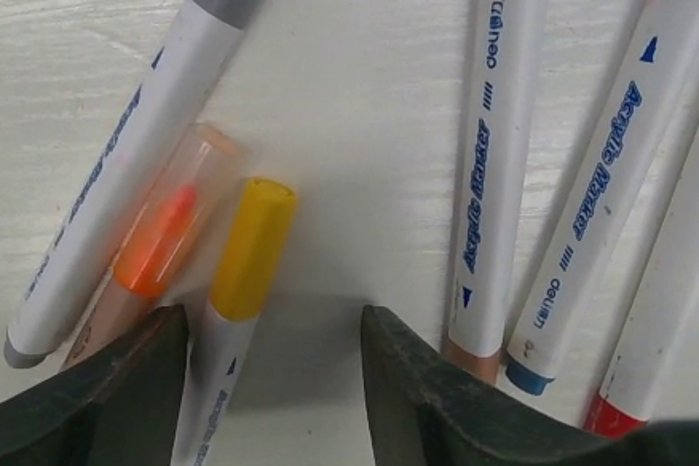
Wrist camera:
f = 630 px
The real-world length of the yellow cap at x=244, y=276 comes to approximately 0.033 m.
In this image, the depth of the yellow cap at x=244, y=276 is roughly 0.138 m.
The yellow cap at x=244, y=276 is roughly 0.012 m across.
